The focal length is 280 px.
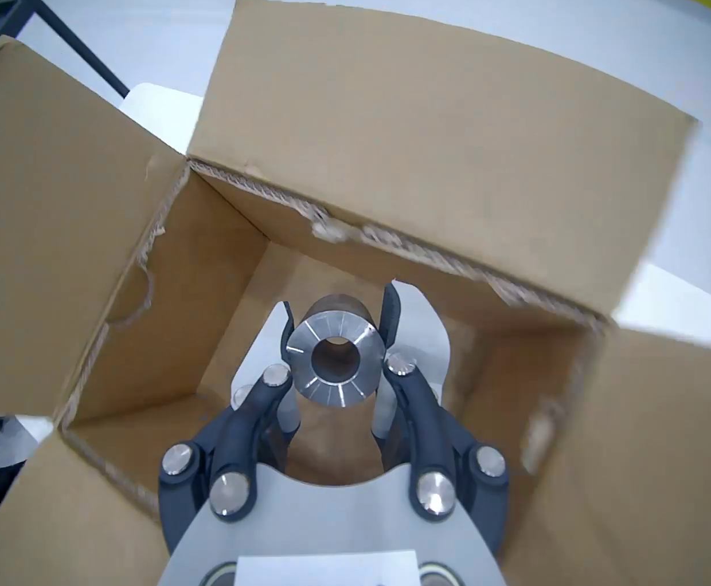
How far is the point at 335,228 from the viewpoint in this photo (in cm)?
18.7

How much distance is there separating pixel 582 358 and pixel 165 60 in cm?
166.9

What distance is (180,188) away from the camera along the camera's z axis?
20.9 centimetres

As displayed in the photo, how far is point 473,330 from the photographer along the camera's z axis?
11.82 inches

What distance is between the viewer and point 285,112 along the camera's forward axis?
0.587ft

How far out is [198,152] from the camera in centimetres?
19.6

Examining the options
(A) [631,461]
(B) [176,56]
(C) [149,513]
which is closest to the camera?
(A) [631,461]

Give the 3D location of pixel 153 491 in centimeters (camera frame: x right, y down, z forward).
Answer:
(-14.2, 14.1, 18.3)

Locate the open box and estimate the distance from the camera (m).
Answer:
(188, 275), 0.256 m

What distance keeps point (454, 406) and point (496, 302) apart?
158 mm

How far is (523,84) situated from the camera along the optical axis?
0.15 meters

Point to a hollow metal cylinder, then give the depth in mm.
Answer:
(364, 378), 105 mm

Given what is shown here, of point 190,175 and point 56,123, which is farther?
point 190,175

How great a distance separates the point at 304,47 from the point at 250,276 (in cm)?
24.7

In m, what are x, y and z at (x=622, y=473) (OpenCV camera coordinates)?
(0.121, 0.082, 0.119)

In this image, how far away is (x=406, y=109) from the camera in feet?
0.53

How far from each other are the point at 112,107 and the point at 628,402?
0.34m

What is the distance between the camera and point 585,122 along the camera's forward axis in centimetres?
14.3

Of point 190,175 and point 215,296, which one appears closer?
point 190,175
